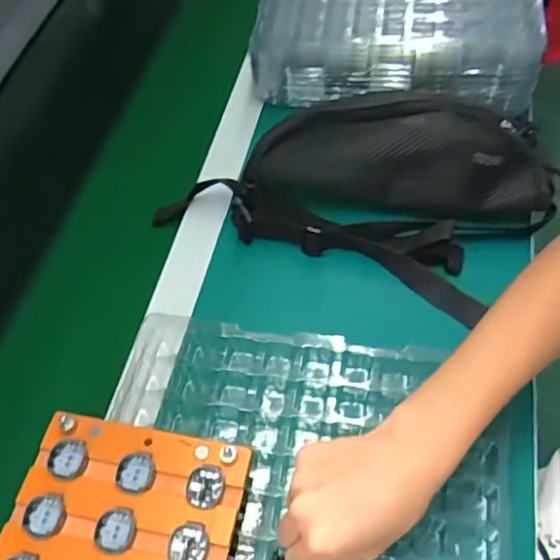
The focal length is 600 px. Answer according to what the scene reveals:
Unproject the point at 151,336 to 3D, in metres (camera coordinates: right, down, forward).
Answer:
(-0.108, 0.048, 0.503)

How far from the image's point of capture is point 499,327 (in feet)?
1.290

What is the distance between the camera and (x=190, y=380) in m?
0.481

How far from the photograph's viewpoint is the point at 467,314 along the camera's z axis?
1.706ft

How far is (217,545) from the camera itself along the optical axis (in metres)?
0.378

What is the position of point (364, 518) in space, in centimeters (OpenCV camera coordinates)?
(4.9, 13.7, 33.2)

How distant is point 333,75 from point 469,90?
0.473 ft

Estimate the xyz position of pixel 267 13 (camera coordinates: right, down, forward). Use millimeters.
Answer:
(-14, -298, 704)

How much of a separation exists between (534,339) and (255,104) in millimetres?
466

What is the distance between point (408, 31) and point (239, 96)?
205mm

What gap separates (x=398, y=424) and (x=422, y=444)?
0.019m

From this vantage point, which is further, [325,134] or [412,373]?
[325,134]

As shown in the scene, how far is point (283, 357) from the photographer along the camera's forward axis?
19.64 inches

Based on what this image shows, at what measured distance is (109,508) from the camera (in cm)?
39.4

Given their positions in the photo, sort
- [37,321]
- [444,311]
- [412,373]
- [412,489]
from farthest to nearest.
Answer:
[37,321] > [444,311] > [412,373] > [412,489]

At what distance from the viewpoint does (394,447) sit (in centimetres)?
35.2

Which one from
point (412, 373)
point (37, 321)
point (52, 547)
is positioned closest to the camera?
point (52, 547)

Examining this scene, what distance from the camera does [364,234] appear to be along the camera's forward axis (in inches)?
22.40

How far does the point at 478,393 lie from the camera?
0.371m

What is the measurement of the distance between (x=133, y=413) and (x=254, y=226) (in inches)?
8.15

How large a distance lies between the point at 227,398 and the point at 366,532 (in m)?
0.188

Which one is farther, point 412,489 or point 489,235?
point 489,235

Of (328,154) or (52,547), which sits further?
(328,154)
